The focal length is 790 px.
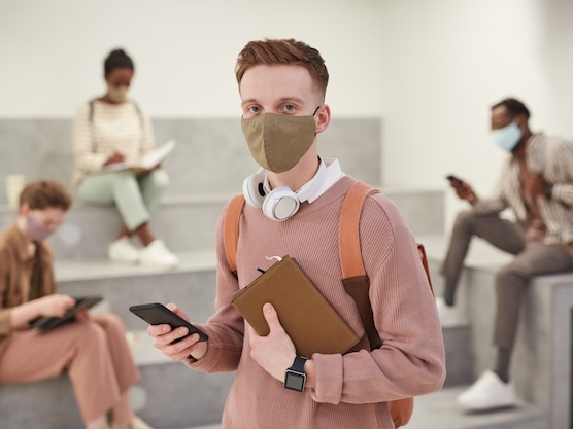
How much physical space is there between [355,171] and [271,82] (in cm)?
436

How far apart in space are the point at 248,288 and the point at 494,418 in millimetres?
2350

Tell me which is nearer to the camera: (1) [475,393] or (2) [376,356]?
(2) [376,356]

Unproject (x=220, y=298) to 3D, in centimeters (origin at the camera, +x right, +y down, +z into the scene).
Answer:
(-12, 16, 144)

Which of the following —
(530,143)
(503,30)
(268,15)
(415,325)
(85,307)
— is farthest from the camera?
(268,15)

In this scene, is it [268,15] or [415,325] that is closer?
[415,325]

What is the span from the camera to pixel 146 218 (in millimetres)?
4073

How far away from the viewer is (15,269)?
2907 millimetres

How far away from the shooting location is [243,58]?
1239mm

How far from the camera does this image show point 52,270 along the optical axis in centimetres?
310

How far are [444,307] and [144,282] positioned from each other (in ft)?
4.69

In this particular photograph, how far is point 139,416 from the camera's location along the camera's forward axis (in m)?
3.18

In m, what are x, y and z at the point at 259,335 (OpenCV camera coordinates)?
(-0.04, 0.20, 1.28)

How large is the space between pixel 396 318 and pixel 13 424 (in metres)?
2.21

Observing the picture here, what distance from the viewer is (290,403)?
1.28m

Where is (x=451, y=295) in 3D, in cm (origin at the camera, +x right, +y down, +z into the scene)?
(79, 39, 373)

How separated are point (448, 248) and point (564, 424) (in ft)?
3.05

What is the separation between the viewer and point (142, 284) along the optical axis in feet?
12.1

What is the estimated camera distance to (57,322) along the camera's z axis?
2872 mm

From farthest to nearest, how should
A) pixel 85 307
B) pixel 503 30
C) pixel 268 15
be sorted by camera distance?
pixel 268 15
pixel 503 30
pixel 85 307

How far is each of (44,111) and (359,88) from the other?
212cm

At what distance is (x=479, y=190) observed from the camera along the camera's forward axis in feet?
15.2

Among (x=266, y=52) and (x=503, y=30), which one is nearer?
(x=266, y=52)
